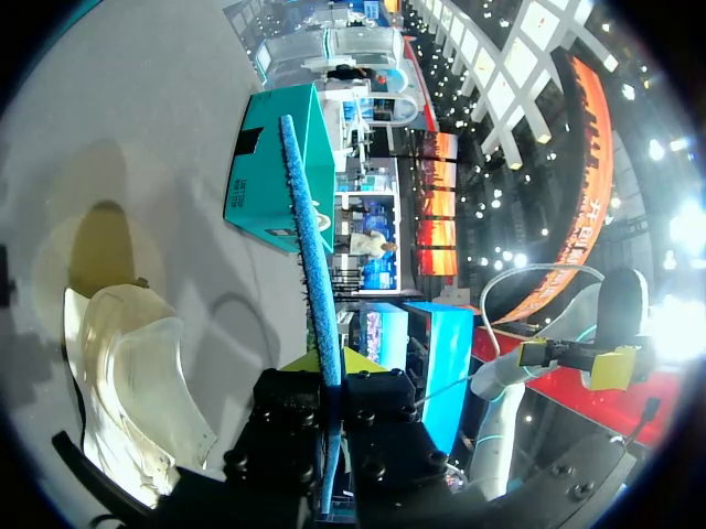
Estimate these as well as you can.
(1) Camera-to-spot at pixel (451, 192) range?
1: 21200 millimeters 2: 6249 millimeters 3: 39048 millimeters 4: 11510 millimeters
Solution: 2
(2) Along the viewing direction, how far away is the spot at pixel (206, 391)?
1: 274 millimeters 2: 132 millimeters 3: 190 millimeters
Solution: 1
(3) How far does the spot at pixel (284, 106) lie from the point of view of this shot?
1: 95 millimeters 2: 186 millimeters 3: 366 millimeters 4: 720 millimeters
Solution: 3
(4) How far does the camera sit from the spot at pixel (202, 262)?
1: 300 millimeters 2: 151 millimeters
Solution: 1
(5) Identify whichever of the spot at pixel (275, 202) and the spot at pixel (373, 205) lies farther from the camera.
1: the spot at pixel (275, 202) 2: the spot at pixel (373, 205)
Solution: 2
(6) Estimate how far from the lens the spot at pixel (445, 283) is.
1: 9602 millimeters 2: 14786 millimeters 3: 6236 millimeters
Solution: 3
